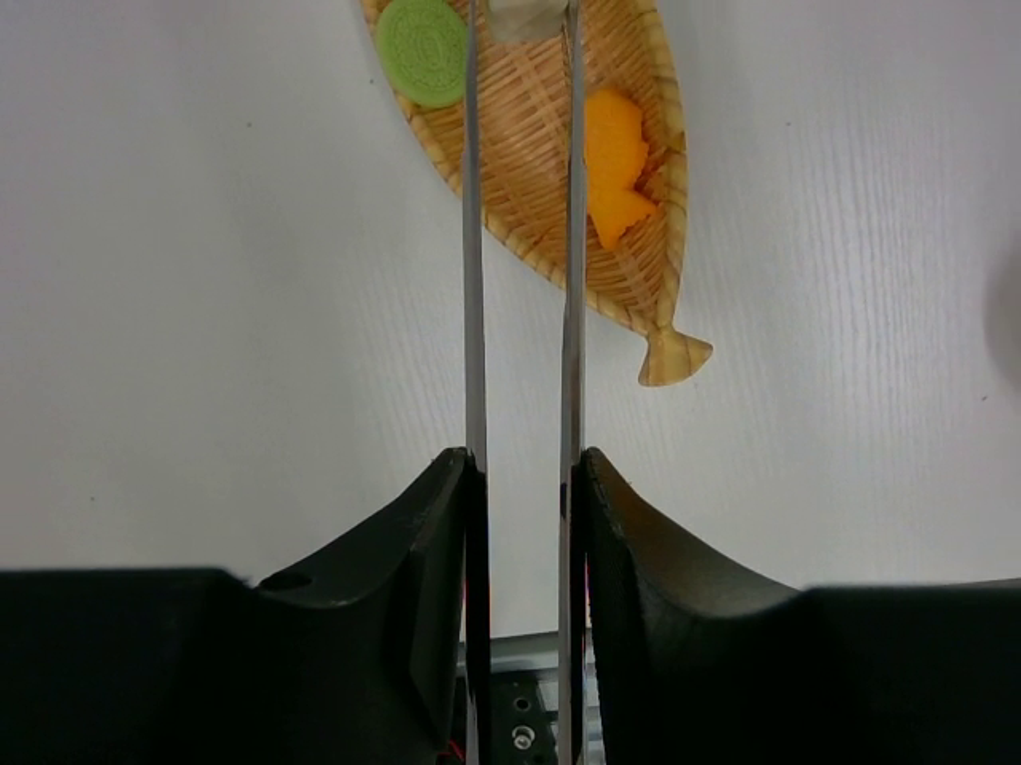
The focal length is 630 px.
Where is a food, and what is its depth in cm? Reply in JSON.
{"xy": [614, 147], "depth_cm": 25.7}
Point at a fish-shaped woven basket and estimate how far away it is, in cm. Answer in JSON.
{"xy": [522, 80], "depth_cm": 27.4}
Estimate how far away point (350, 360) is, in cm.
32.9
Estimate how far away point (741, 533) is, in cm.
32.6
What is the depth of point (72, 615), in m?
0.033
